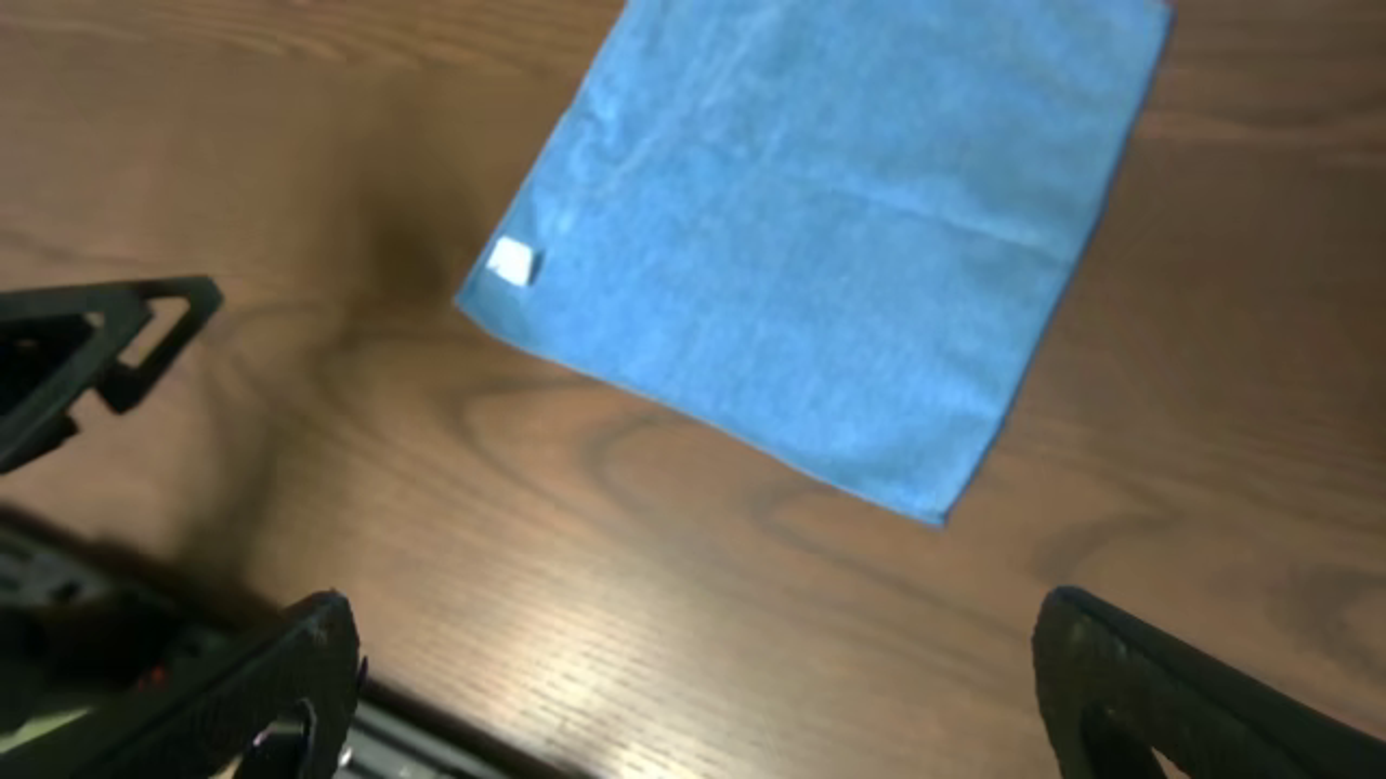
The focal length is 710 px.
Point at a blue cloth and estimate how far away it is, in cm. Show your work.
Location: (806, 208)
Opposite edges: (592, 67), (1068, 275)
Apparent span = √((1068 - 592)² + (275 - 67)²) = 519 px
True span ≈ 30.2 cm
Depth = focal length · true span / apparent span = 710 · 30.2 / 519 = 41.3 cm
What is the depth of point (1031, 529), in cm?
31.9
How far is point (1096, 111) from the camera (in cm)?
35.0
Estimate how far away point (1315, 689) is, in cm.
27.9
